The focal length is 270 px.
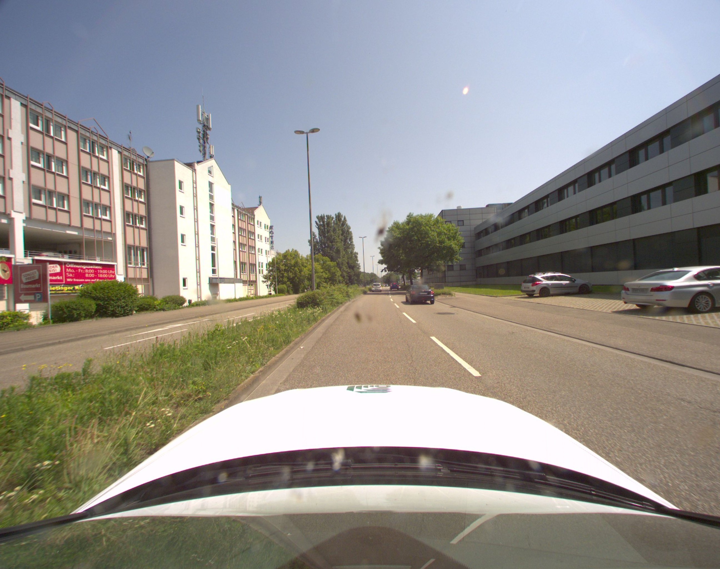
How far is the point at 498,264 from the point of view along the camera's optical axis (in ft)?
141

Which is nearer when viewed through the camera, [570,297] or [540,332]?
[540,332]

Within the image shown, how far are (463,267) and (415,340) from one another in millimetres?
52965

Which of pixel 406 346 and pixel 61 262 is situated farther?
pixel 61 262

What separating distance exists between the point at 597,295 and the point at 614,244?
329 inches

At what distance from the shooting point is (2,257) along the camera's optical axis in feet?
37.6

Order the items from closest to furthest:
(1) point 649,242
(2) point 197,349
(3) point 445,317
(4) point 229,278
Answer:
1. (2) point 197,349
2. (3) point 445,317
3. (1) point 649,242
4. (4) point 229,278

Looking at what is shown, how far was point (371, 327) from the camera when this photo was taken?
9.37 m

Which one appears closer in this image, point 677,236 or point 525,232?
point 677,236

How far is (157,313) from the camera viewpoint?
64.6 ft

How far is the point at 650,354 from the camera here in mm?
5195

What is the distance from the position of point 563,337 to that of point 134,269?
36.8 metres

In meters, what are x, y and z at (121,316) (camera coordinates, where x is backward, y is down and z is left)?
(-17.49, 2.16, 15.83)

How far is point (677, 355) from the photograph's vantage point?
5009 mm

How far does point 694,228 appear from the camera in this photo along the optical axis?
51.7 ft

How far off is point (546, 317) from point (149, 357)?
1190 cm

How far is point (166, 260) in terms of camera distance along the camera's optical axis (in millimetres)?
30371

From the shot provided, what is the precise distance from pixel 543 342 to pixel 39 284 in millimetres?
23101

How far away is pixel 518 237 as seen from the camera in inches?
1429

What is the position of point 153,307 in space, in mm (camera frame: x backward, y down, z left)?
(-20483, 1836, 16067)

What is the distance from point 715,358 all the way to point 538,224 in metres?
30.9

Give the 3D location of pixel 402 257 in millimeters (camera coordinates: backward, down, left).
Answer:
(-48849, -4489, -6778)

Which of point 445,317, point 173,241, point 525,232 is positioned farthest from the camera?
point 525,232
